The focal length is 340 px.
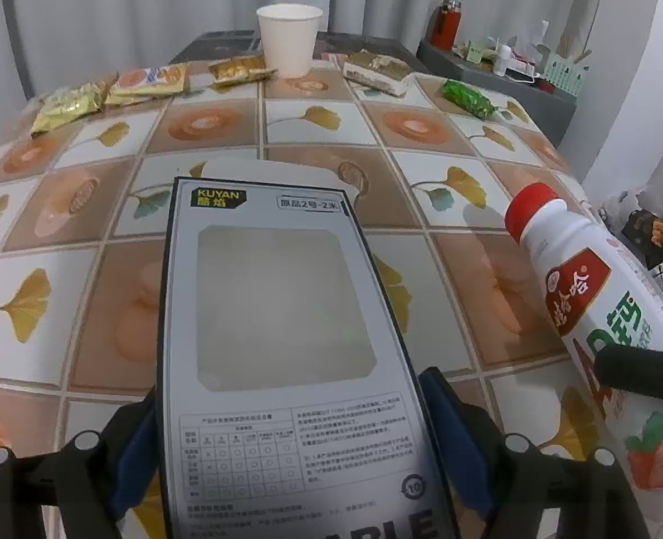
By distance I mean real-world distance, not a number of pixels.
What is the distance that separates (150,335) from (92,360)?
0.033m

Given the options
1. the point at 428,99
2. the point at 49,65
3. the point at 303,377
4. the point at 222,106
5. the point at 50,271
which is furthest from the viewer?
the point at 49,65

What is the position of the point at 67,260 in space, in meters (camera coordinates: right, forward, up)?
(-0.160, 0.164, 0.008)

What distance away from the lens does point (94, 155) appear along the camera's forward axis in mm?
235

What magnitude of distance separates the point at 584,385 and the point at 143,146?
36.4cm

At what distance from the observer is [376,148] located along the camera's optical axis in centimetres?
27.1

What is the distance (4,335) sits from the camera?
4.90 inches

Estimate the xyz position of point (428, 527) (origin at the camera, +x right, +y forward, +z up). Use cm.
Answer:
(2.8, 6.9, -6.7)

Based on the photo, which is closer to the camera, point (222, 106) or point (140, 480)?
point (140, 480)

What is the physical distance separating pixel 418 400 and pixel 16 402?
18.3 cm

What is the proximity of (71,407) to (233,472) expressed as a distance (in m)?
0.104

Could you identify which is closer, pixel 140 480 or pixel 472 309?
pixel 140 480

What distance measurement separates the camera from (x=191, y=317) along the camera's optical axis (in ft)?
0.314

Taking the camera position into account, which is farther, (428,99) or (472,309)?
(428,99)

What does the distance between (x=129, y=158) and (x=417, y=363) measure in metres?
0.256

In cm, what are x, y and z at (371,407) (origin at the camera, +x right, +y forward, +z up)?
(1.2, 9.2, -3.9)

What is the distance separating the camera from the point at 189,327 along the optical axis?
0.094 meters

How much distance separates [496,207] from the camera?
244mm

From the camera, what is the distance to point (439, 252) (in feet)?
0.662

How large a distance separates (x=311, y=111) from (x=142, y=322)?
0.248 m

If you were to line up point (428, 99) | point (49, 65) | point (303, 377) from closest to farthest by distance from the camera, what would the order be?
point (303, 377)
point (428, 99)
point (49, 65)

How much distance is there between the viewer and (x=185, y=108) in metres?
0.293

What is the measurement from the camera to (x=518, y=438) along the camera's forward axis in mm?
71
